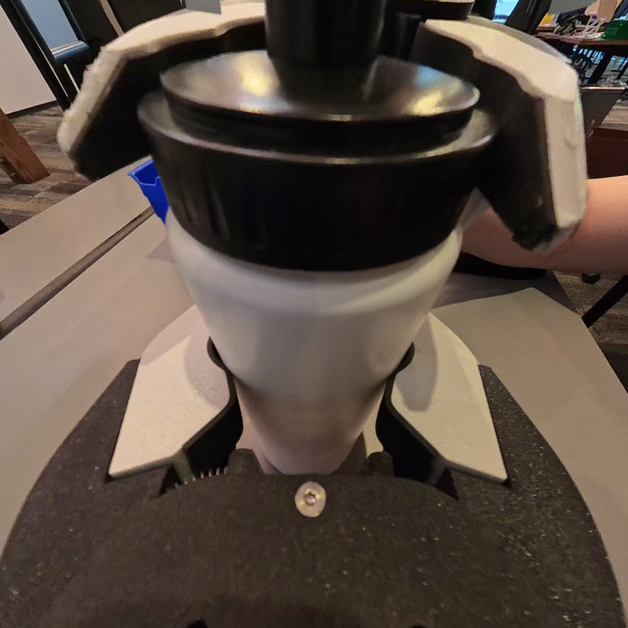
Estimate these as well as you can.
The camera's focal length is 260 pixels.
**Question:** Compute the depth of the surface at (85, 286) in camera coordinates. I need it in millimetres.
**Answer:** around 312 millimetres

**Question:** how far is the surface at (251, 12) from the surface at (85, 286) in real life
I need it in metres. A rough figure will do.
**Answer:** around 0.35 metres

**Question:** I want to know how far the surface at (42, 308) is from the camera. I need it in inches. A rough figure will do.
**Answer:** around 11 inches

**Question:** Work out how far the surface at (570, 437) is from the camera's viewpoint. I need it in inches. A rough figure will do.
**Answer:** around 8 inches

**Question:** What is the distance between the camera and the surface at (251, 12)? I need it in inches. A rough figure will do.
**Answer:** around 3 inches

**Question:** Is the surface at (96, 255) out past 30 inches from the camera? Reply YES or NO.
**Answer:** NO

